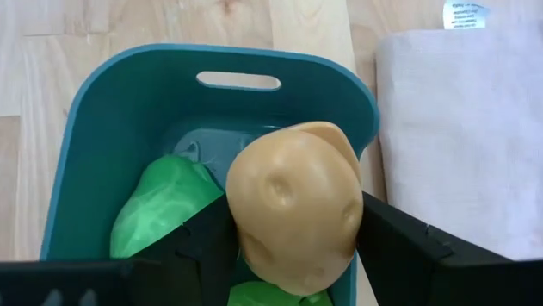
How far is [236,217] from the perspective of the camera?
0.083 m

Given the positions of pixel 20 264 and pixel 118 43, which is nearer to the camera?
pixel 20 264

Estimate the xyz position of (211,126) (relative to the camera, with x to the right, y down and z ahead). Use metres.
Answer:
(-0.031, -0.014, 0.143)

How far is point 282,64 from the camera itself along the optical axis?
3.83 inches

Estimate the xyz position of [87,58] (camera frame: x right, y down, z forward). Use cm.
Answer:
(-9.8, -5.0, 14.8)

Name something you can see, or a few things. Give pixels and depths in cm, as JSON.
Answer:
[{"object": "beige cloth", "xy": [478, 128], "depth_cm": 13.5}, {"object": "teal tupperware", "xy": [125, 68], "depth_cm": 9.7}]

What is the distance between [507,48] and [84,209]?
0.202m

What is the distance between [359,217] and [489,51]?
0.401 ft

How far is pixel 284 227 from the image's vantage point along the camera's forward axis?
77 mm

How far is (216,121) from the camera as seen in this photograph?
0.143 metres

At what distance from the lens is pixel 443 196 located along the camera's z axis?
130mm

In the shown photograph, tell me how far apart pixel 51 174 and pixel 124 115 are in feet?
0.213

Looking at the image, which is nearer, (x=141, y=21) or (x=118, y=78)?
(x=118, y=78)

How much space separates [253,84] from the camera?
0.147 meters

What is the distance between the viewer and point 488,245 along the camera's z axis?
0.128 m

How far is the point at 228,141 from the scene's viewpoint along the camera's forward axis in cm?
14.2

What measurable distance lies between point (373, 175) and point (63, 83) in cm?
16.9

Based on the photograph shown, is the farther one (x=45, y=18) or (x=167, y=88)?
(x=45, y=18)
